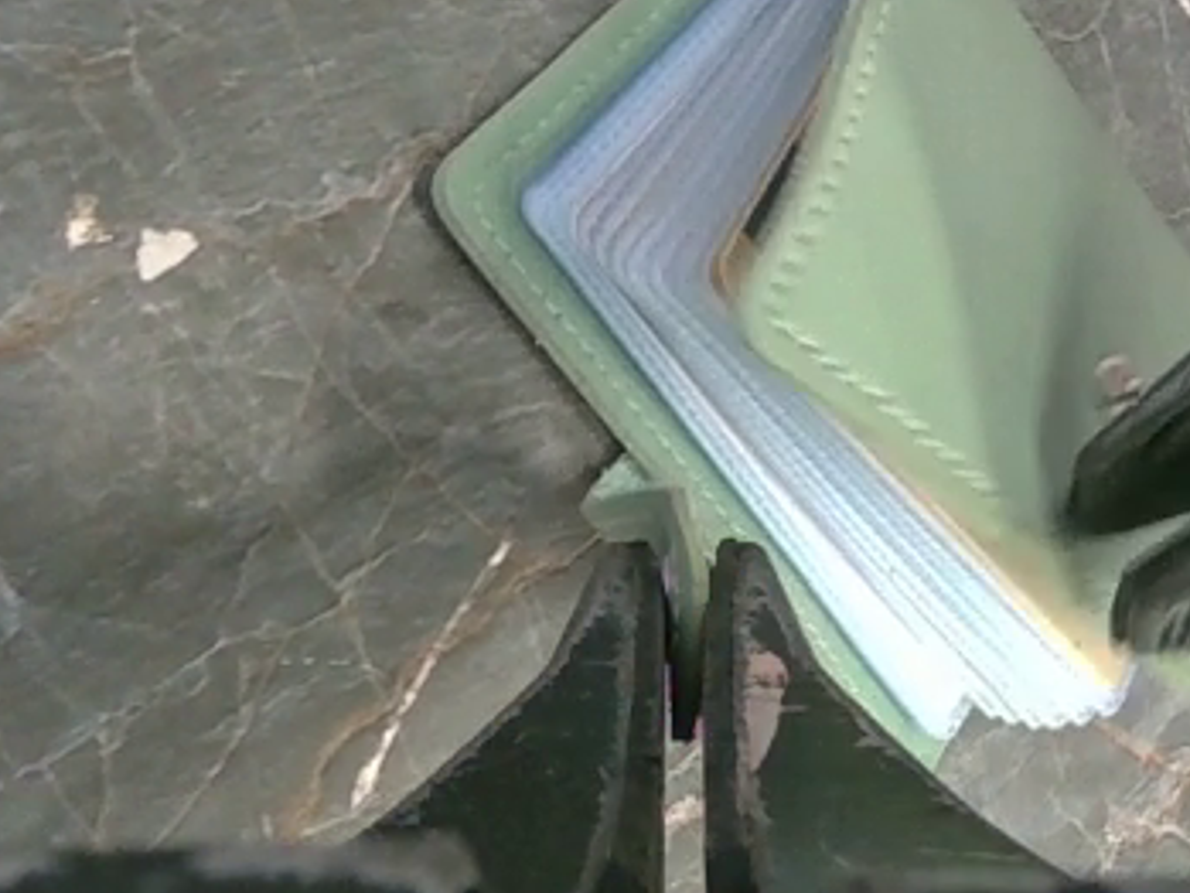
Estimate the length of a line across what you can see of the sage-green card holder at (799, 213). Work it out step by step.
True span ≈ 10.0 cm
Edges: (621, 0), (1115, 699)
Apparent span = √((1115 − 621)² + (699 − 0)²) = 856 px
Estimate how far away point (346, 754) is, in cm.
15.7
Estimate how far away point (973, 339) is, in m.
0.149
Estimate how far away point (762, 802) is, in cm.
8.4
